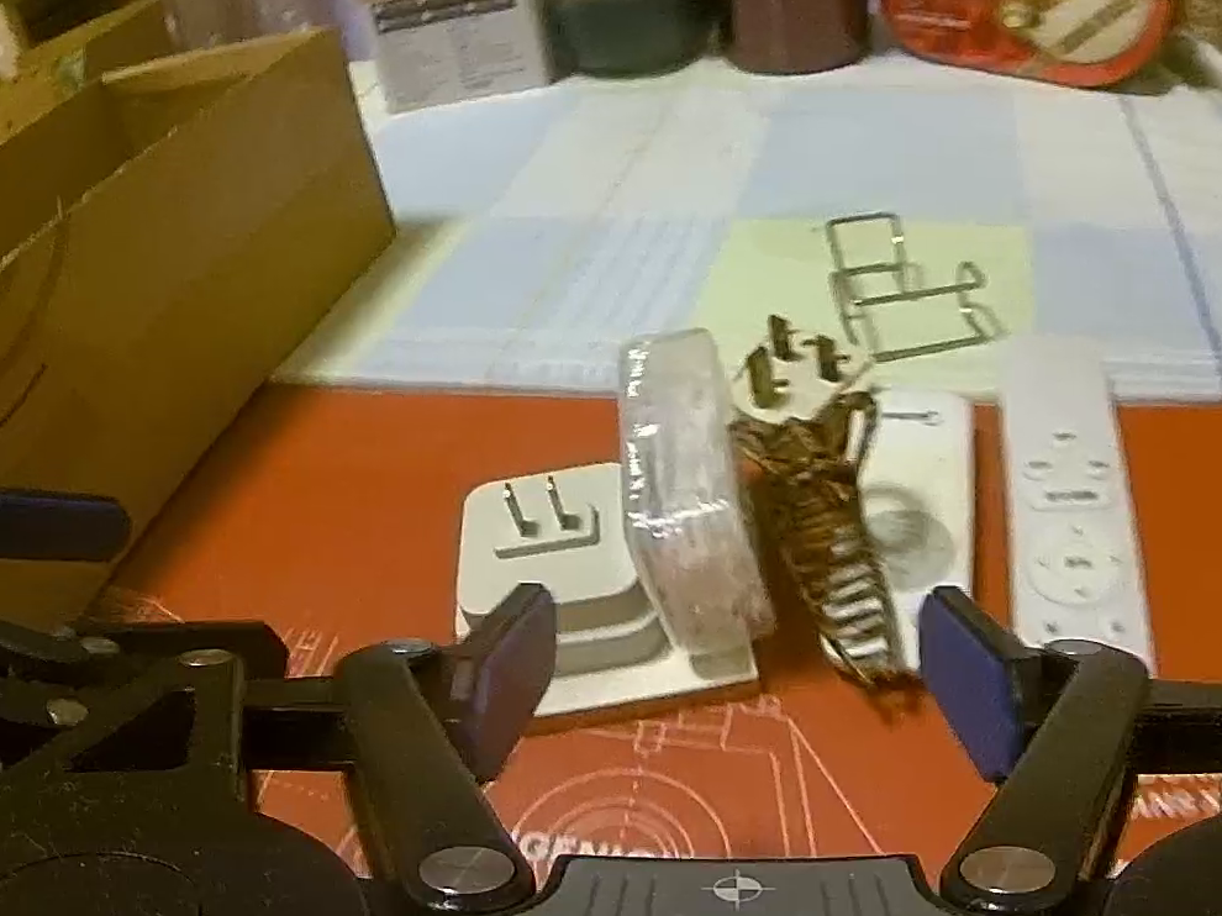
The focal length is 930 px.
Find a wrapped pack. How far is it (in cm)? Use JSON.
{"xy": [683, 491], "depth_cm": 23.5}
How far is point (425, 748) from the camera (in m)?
0.073
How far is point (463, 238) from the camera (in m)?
0.488
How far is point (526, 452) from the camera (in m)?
0.349
